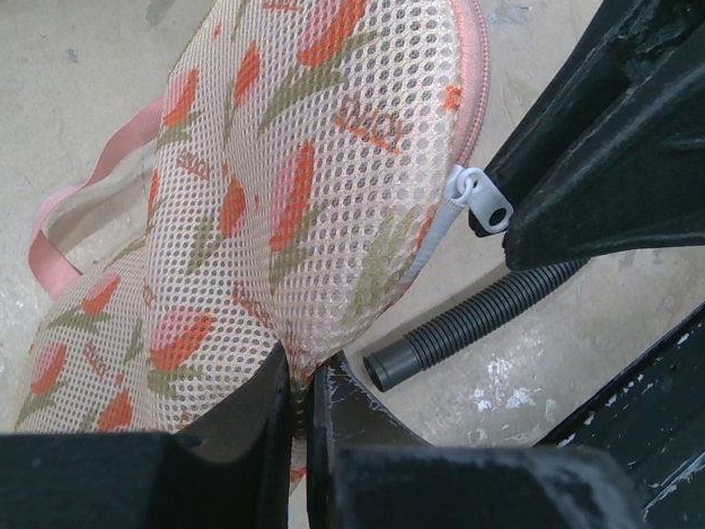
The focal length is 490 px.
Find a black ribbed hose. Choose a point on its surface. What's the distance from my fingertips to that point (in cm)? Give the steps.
Where the fingertips would meet: pixel (311, 345), depth ~ 14.8 cm
Black ribbed hose: pixel (470, 320), depth ~ 29.0 cm
Ahead = object depth - fingertip depth = 29.0 - 14.8 = 14.2 cm
Right of the fingertips ~ 8.8 cm
Down from the fingertips ~ 1.0 cm
Distance = sqrt(ahead**2 + right**2 + down**2) = sqrt(14.2**2 + 8.8**2 + 1.0**2) = 16.7 cm
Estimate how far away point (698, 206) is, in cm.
10.6
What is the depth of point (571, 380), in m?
0.312
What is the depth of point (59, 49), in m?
0.305
